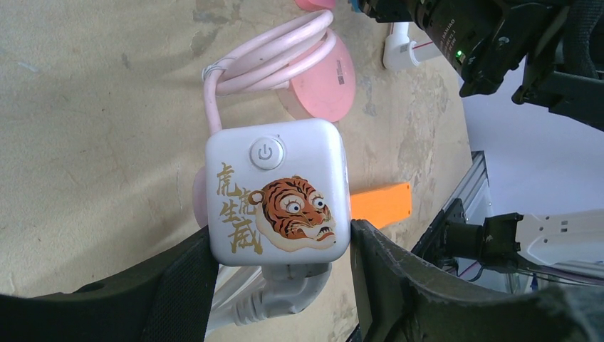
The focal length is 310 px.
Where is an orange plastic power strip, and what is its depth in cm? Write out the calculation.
Position in the image: (380, 206)
Endpoints: (378, 188), (387, 225)
Size in pixels = √((387 - 378)² + (225 - 188)²) = 38 px
Real size ≈ 5.1 cm
Depth = focal length · real size / size in pixels = 310 · 5.1 / 38 = 41.6 cm
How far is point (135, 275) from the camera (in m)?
0.083
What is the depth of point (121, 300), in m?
0.063
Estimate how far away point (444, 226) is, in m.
0.572
